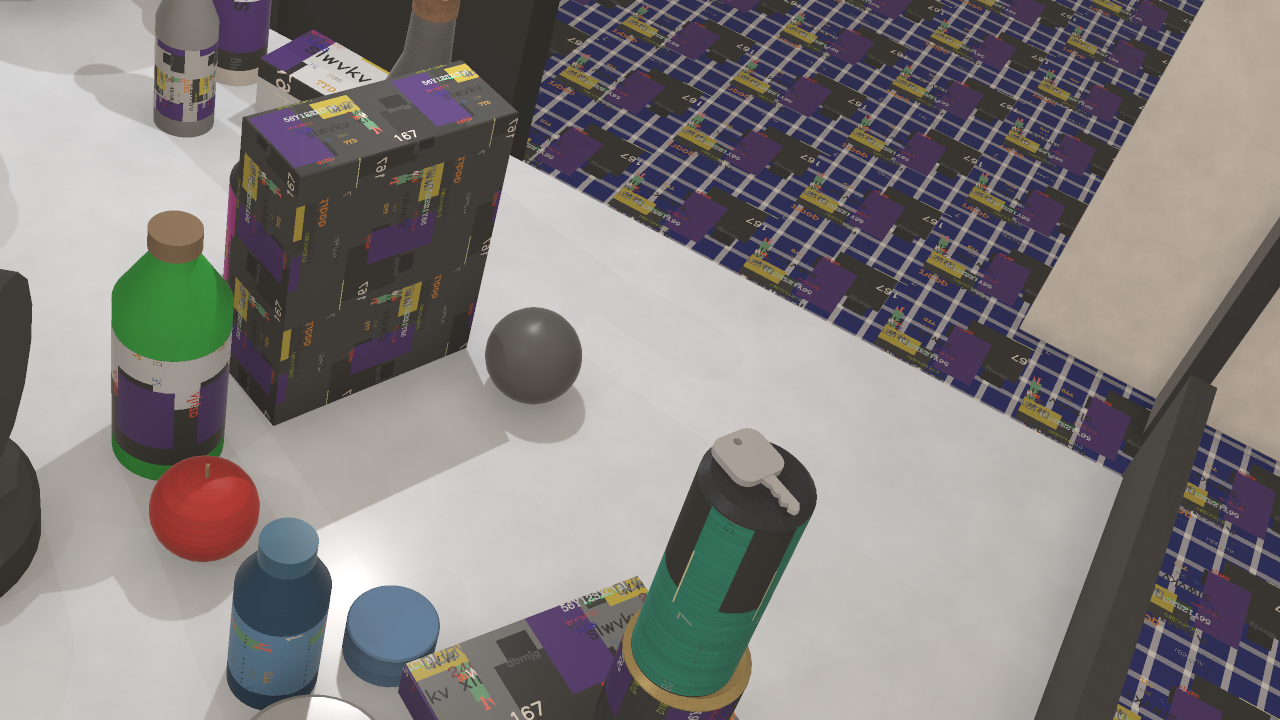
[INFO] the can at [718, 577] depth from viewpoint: 25.6 in
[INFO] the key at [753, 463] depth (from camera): 25.3 in
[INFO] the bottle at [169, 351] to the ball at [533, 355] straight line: 9.7 in
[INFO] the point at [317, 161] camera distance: 33.3 in
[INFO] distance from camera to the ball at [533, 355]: 39.2 in
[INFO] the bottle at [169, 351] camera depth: 33.2 in
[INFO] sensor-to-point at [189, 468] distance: 33.9 in
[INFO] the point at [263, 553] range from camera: 29.7 in
